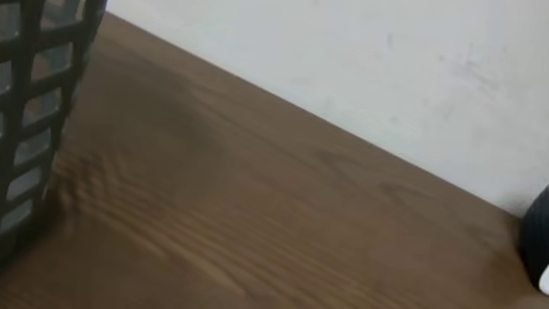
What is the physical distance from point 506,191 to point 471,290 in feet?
0.74

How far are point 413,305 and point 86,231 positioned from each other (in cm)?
25.8

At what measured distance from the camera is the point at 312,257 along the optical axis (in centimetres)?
37.4

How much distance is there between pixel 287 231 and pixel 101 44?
0.32m

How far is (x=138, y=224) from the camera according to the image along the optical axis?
0.34 metres

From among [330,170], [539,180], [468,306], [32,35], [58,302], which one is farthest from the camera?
[539,180]

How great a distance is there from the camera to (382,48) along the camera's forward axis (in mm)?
560

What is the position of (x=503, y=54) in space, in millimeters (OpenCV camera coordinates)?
(272, -120, 520)

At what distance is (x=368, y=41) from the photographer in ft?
1.84

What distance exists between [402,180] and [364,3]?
21.8cm

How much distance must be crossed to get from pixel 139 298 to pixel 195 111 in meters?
0.26

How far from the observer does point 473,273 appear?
43.8 centimetres

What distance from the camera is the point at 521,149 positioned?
1.822 ft

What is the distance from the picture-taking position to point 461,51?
53.3cm

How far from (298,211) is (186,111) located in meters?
0.17

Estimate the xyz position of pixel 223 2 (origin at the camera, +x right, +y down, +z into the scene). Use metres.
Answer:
(-0.061, -0.190, 0.597)

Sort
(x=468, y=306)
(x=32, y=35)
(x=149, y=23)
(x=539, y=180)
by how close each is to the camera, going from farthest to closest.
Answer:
(x=149, y=23)
(x=539, y=180)
(x=468, y=306)
(x=32, y=35)

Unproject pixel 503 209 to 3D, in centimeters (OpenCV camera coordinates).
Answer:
(31.3, 7.5, 58.7)

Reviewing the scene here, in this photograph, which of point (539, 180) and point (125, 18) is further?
point (125, 18)

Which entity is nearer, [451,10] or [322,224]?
[322,224]

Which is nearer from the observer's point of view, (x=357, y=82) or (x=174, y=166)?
(x=174, y=166)

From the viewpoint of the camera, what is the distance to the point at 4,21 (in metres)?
0.17

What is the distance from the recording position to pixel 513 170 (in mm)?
569
